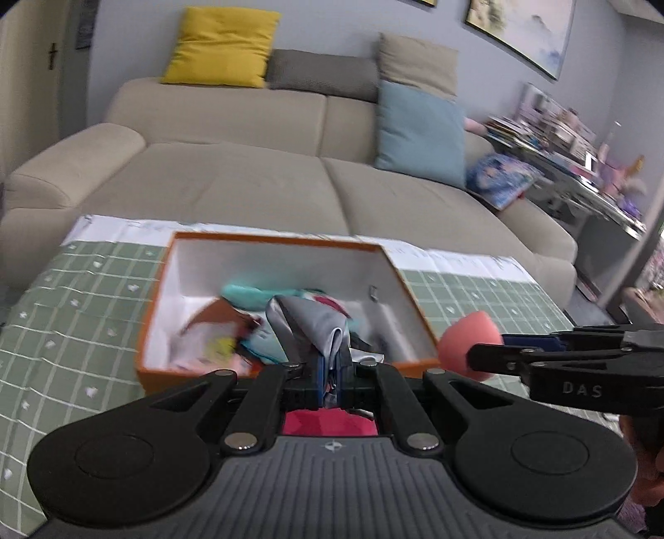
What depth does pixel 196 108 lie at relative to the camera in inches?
39.10

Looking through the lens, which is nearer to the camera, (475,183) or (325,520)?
(325,520)

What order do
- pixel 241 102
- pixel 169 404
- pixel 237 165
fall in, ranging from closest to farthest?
pixel 169 404 < pixel 237 165 < pixel 241 102

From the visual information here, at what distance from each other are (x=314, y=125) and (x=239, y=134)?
0.298m

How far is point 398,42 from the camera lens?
107.1 centimetres

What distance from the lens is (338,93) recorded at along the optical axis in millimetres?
1125

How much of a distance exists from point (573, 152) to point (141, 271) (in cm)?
209.1

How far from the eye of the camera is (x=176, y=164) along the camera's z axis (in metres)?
0.816

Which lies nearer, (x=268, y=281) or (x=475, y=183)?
(x=268, y=281)

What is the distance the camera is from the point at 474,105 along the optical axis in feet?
4.432

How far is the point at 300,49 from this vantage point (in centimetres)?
109.7

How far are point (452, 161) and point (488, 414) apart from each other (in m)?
1.320

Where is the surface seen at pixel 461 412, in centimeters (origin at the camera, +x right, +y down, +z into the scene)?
(3.1, 3.3, 6.5)

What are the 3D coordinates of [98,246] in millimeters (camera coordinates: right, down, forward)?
(-434, -57, 456)

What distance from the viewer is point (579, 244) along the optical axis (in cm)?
179.6

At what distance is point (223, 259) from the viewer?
1.276 ft

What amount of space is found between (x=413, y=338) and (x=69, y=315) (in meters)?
0.468

